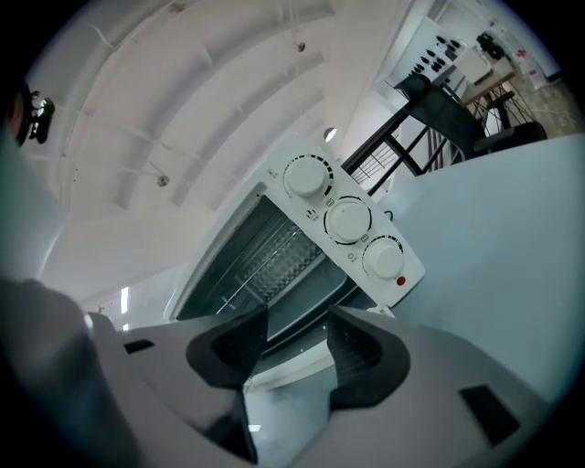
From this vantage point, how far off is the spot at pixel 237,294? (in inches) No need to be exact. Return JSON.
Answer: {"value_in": 16}
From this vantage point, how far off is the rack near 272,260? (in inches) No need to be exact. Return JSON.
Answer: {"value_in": 17}
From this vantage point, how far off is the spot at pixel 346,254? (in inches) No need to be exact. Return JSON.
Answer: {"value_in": 6}
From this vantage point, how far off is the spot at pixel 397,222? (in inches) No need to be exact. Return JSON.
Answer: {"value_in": 14}
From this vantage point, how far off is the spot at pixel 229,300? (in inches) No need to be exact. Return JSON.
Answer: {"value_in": 15}
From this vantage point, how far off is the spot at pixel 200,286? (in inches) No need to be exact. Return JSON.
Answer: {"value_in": 8}
